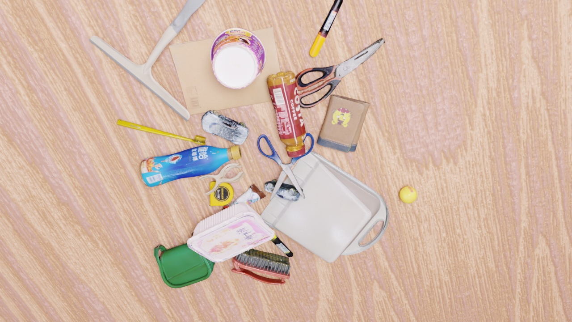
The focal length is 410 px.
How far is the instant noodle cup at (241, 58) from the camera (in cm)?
78.0
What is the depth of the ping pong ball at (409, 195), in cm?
96.4
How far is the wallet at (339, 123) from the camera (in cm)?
89.0
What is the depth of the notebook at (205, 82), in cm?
84.4
